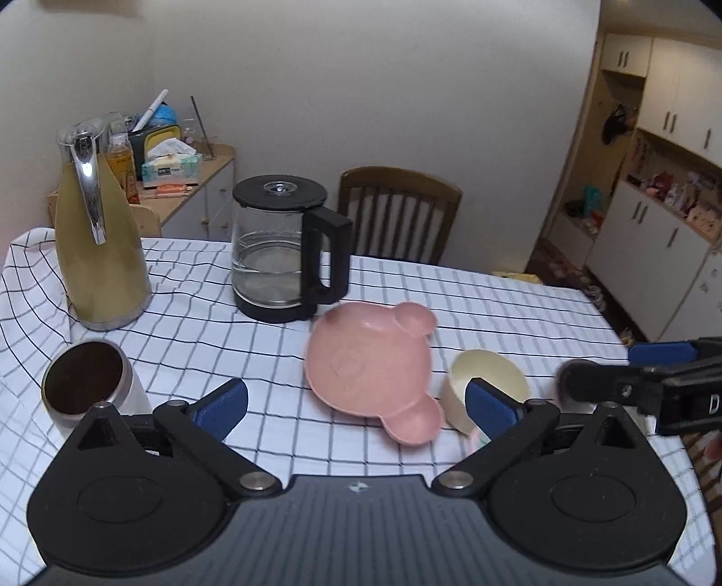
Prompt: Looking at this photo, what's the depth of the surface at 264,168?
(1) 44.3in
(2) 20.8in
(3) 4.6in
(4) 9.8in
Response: (1)

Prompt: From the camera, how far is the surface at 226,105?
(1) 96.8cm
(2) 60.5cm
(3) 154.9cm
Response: (1)

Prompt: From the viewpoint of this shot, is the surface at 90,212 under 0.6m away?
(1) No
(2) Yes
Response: (2)

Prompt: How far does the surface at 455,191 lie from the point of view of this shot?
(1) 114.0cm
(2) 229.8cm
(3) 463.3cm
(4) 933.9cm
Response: (1)

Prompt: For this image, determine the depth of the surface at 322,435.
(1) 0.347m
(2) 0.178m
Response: (1)

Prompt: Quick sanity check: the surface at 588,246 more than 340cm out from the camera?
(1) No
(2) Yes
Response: (1)

